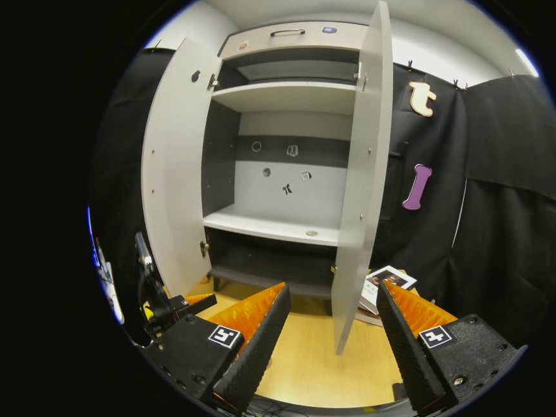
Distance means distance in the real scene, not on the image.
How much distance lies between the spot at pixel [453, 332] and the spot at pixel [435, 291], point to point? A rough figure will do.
Roughly 1.53 metres.

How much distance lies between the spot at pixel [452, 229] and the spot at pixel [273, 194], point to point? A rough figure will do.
Roughly 1.18 metres.

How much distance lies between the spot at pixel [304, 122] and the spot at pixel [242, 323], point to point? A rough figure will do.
Roughly 0.73 metres.

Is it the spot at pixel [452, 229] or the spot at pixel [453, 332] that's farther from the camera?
The spot at pixel [452, 229].

